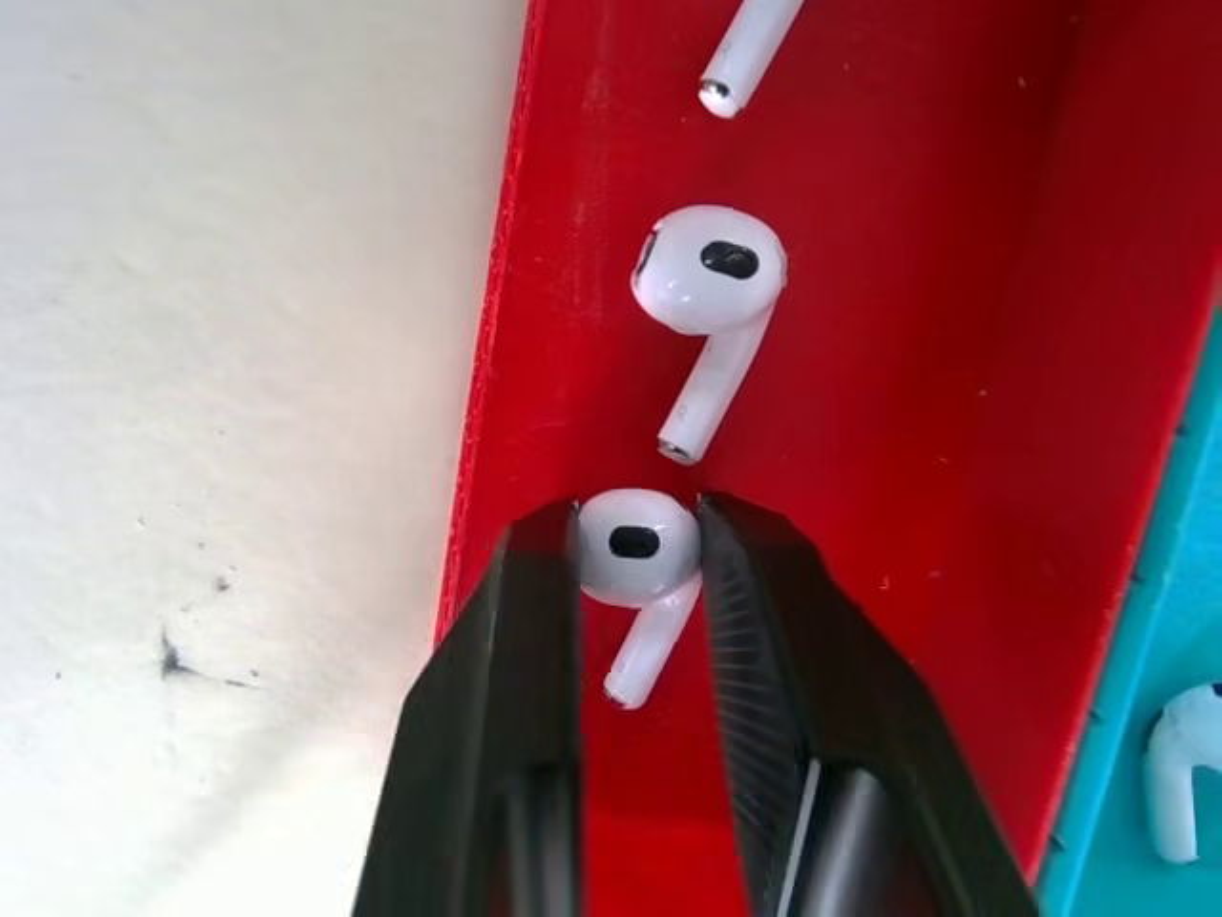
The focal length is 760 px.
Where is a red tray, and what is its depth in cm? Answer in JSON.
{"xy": [1012, 144], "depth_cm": 10.9}
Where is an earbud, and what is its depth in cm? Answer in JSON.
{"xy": [638, 562], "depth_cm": 9.4}
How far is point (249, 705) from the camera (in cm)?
11.9
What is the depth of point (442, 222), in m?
0.106
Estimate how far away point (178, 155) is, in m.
0.103
